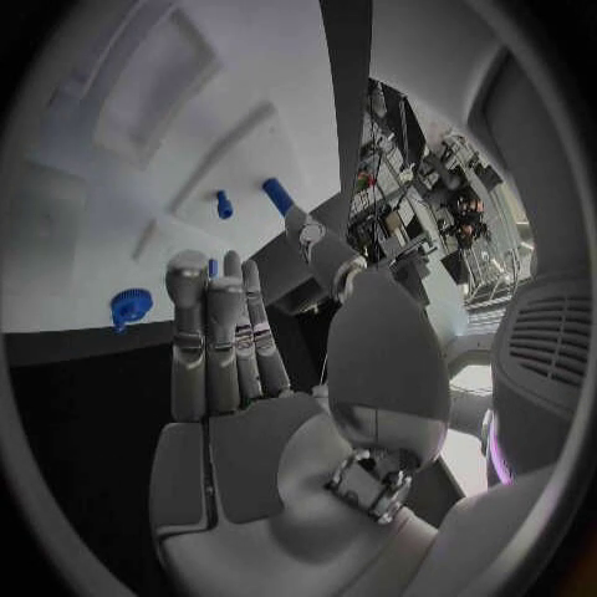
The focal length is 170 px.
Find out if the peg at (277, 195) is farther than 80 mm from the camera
yep
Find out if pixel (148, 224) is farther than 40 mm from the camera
yep
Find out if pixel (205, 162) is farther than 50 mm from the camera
yep
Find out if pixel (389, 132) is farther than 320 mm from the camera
yep
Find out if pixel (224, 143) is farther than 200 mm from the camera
nope
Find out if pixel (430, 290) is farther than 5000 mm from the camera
nope
